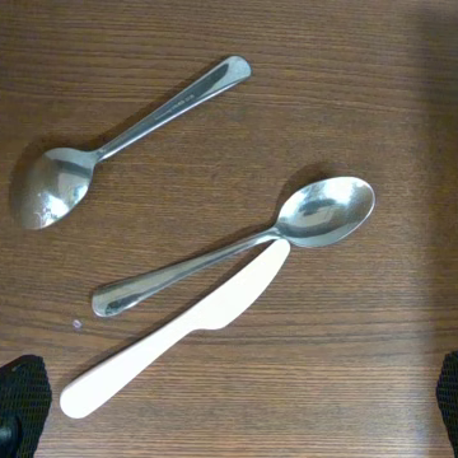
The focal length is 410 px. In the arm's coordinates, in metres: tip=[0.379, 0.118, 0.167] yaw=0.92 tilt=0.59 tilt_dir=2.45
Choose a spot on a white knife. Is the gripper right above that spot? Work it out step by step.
White knife: pixel (97, 386)
Where the gripper would land: (235, 319)
Gap right in the picture ≈ -0.087 m
Gap up in the picture ≈ -0.042 m
Picture right, in the arm's axes = (cos(yaw), sin(yaw)) = (cos(0.92), sin(0.92)) = (0.606, 0.796)
Picture up, in the arm's axes = (-sin(yaw), cos(yaw)) = (-0.796, 0.606)
Move = gap right × picture right + gap up × picture up = -0.087 × (0.606, 0.796) + (-0.042) × (-0.796, 0.606) = (-0.019, -0.095) m
Goal = tip + move = (0.379, 0.118) + (-0.019, -0.095) = (0.360, 0.023) m
Distance to move = √((-0.019)² + (-0.095)²) = 0.097 m
Lined up (within 0.02 m)? 0.097 ≥ 0.02, so no
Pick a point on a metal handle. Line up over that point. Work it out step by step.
Metal handle: pixel (229, 74)
Where the gripper would land: (235, 319)
Gap right in the picture ≈ -0.007 m
Gap up in the picture ≈ 0.167 m
Picture right, in the arm's axes = (cos(yaw), sin(yaw)) = (cos(0.92), sin(0.92)) = (0.606, 0.796)
Picture up, in the arm's axes = (-sin(yaw), cos(yaw)) = (-0.796, 0.606)
Move = gap right × picture right + gap up × picture up = -0.007 × (0.606, 0.796) + 0.167 × (-0.796, 0.606) = (-0.137, 0.096) m
Goal = tip + move = (0.379, 0.118) + (-0.137, 0.096) = (0.242, 0.214) m
Distance to move = √((-0.137)² + 0.096²) = 0.167 m
Lined up before moving (within 0.02 m)? 0.167 ≥ 0.02, so no
